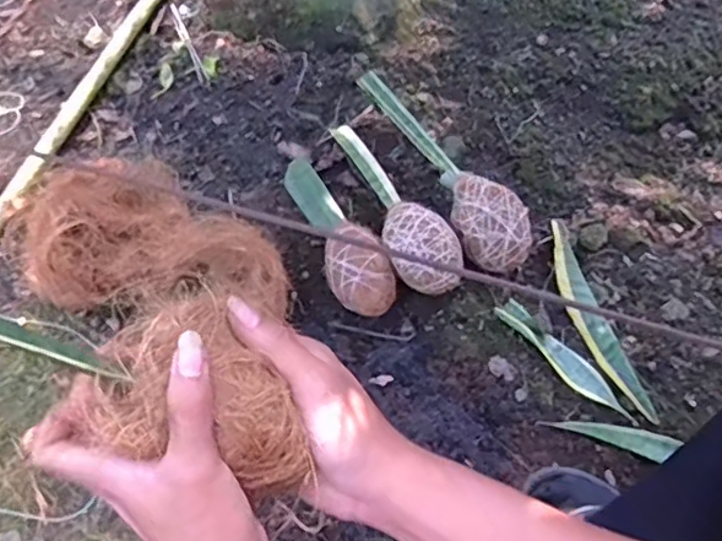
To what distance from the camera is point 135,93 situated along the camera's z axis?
939 mm

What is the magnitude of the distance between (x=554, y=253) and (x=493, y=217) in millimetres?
98

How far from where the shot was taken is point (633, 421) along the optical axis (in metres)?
0.703

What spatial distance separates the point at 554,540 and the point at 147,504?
189 millimetres

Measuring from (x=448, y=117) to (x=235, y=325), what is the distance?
0.631 meters

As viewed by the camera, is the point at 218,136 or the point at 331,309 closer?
the point at 331,309

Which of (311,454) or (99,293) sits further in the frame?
(99,293)

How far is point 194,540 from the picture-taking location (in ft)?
1.027

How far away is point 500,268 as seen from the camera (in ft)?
2.468

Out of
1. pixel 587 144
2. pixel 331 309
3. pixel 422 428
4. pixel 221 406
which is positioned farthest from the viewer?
pixel 587 144

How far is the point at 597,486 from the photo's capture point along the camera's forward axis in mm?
646

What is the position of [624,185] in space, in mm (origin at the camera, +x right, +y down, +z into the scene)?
(328, -105, 860)

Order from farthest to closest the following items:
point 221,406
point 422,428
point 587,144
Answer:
point 587,144, point 422,428, point 221,406

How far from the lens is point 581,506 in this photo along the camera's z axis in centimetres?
62.4

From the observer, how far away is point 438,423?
0.658m

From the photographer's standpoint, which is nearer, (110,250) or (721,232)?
(110,250)

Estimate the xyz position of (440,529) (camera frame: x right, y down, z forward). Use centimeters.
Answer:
(3.9, 12.5, 33.6)

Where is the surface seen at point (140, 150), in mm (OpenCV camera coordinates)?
(-283, -154, 892)

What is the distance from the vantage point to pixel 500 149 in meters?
0.885

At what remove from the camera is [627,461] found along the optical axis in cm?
68.4

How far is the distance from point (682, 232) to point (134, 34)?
77.7cm

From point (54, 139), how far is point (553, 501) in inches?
27.98

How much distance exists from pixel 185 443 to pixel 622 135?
2.536ft
